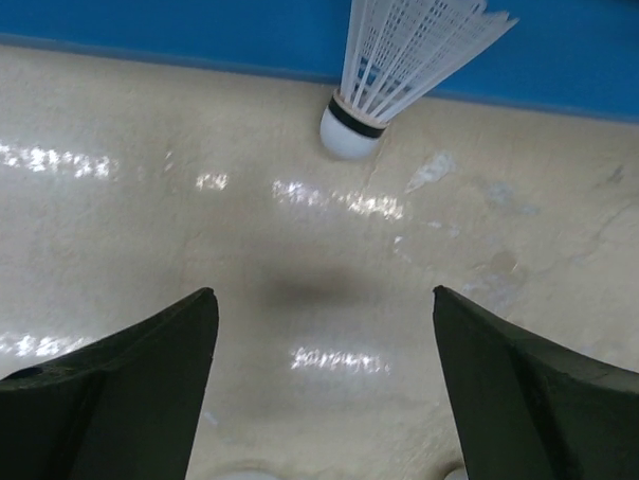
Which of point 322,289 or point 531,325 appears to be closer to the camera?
point 322,289

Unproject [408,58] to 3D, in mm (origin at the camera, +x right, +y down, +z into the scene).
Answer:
(31, -63, 145)

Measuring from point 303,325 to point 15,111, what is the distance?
148 millimetres

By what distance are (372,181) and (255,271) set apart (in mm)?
69

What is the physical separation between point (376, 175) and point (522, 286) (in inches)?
3.94

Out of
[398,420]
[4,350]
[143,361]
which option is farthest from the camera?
[398,420]

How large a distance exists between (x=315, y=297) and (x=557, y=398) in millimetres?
136

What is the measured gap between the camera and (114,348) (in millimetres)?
90

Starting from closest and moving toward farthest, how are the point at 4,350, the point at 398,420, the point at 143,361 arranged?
1. the point at 143,361
2. the point at 4,350
3. the point at 398,420

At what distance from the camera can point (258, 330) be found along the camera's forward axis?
193 mm

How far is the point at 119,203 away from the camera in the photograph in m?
0.177

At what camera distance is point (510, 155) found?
0.209m

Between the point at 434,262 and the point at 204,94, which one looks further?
the point at 434,262

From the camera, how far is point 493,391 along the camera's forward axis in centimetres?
9.3

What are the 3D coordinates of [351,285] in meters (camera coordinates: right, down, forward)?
(0.016, 0.022, 0.200)

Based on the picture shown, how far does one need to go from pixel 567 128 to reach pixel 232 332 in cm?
19.9

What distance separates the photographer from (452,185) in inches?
8.05

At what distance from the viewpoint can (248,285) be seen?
190 millimetres

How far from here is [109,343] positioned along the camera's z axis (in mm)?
93

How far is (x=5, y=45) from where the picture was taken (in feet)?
0.539

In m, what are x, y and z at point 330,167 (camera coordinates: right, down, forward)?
(0.005, -0.033, 0.192)

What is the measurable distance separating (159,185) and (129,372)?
0.113m
